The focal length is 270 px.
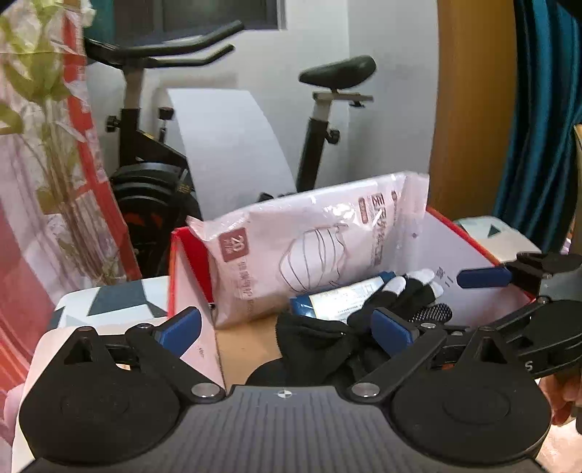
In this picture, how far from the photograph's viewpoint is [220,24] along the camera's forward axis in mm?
844

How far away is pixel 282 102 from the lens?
0.980 metres

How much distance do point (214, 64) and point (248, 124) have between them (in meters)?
0.322

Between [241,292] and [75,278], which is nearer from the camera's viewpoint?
[241,292]

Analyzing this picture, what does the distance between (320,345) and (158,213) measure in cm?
73.9

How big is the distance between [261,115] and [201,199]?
0.384 metres

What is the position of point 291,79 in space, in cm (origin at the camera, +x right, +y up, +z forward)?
(1.9, 66.7, 94.1)

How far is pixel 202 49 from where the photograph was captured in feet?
1.439

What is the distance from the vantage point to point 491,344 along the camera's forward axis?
0.074 meters

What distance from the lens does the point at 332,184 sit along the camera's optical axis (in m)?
1.241

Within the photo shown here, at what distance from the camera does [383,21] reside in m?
0.643

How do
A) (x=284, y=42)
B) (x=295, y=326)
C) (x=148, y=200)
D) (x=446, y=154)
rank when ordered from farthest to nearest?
(x=284, y=42)
(x=148, y=200)
(x=446, y=154)
(x=295, y=326)

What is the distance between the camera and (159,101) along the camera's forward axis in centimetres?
84.3

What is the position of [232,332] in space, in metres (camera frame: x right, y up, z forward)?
(-0.066, -0.105, 0.317)

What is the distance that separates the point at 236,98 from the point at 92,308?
79.0 centimetres

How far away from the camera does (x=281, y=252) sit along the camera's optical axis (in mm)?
284

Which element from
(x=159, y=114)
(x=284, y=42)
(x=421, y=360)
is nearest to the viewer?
(x=421, y=360)

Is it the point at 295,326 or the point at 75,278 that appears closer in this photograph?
the point at 295,326

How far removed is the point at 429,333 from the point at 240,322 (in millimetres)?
255

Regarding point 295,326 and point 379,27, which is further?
point 379,27

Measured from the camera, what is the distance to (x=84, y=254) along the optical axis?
47.6cm

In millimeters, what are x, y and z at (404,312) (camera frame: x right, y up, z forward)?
(121, -67, 255)

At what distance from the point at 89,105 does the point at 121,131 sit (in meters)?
0.162
